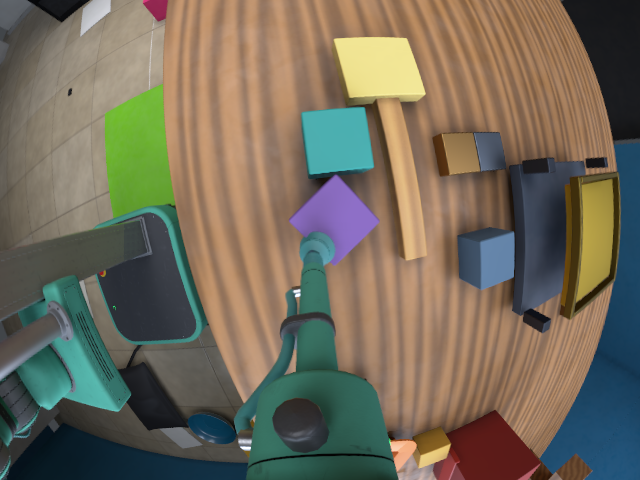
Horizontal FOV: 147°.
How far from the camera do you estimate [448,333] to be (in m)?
0.307

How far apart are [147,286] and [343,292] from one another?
0.853 meters

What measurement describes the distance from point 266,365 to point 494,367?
39.1 centimetres

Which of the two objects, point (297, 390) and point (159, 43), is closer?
point (297, 390)

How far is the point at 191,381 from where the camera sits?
1142 millimetres

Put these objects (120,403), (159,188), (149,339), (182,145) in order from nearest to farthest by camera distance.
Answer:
(182,145) → (120,403) → (149,339) → (159,188)

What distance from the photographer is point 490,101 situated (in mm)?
259

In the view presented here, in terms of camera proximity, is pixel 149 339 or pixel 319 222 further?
pixel 149 339

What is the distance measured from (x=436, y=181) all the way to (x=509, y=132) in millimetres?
163

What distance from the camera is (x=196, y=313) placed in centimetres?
81.3

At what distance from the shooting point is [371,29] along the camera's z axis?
9.30 inches

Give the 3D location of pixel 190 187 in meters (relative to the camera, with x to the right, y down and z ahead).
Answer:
(-0.148, -0.060, 0.255)

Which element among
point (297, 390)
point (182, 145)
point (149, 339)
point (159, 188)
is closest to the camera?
point (297, 390)

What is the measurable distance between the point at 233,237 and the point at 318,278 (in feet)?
0.491

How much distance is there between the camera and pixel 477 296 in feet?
0.988

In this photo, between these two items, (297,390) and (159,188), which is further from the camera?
(159,188)

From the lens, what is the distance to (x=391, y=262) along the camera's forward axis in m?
0.284

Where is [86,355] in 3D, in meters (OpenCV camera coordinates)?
(-0.487, 0.241, 0.316)

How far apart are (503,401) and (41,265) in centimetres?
103.6

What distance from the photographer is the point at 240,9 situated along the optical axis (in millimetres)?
219

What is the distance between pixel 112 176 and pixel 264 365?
4.170 ft

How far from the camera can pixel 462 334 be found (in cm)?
31.0

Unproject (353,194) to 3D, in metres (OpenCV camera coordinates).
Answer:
(0.030, -0.041, 0.219)
